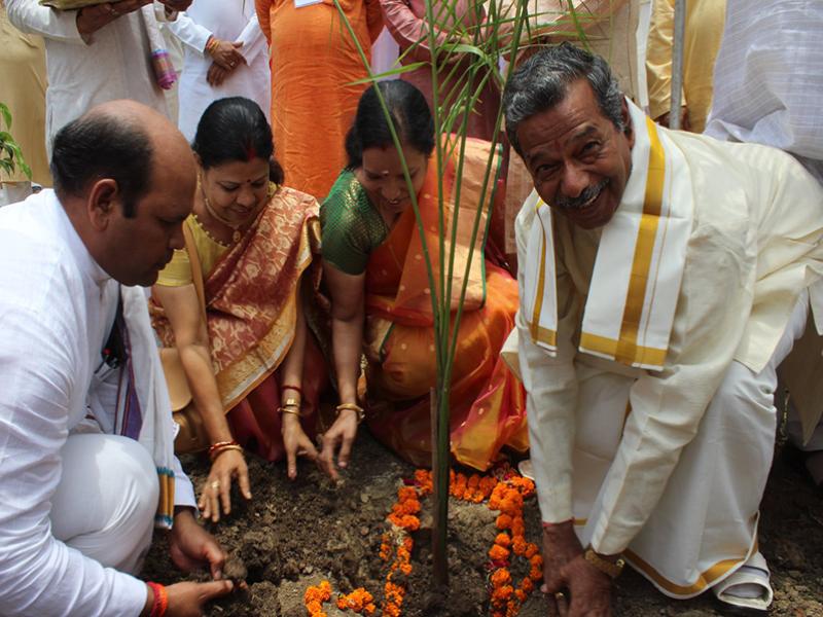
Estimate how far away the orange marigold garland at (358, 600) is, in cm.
221.1
